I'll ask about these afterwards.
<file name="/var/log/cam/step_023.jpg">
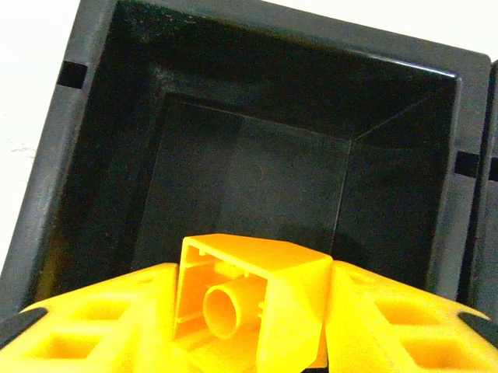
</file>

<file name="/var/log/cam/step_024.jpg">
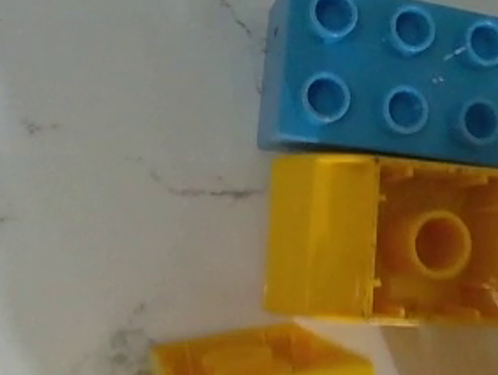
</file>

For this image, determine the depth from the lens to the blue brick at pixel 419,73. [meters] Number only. 0.134
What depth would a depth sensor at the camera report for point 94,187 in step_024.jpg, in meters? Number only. 0.143
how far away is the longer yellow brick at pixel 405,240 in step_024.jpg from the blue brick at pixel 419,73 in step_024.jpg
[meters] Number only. 0.033
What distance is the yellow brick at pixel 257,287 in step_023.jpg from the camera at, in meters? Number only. 0.085
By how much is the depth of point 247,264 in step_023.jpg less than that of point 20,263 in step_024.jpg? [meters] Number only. 0.060
